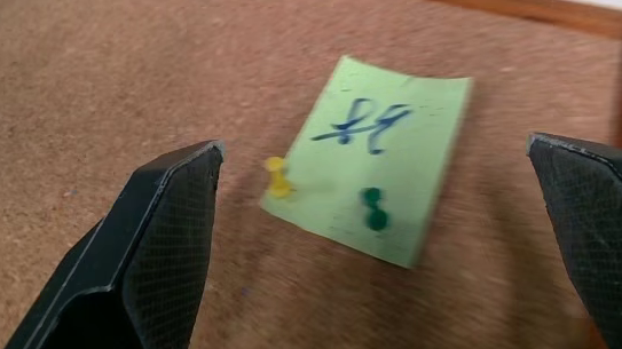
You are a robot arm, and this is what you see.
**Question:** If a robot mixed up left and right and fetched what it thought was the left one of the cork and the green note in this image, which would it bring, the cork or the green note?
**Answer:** the green note

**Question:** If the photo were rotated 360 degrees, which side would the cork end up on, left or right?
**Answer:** left

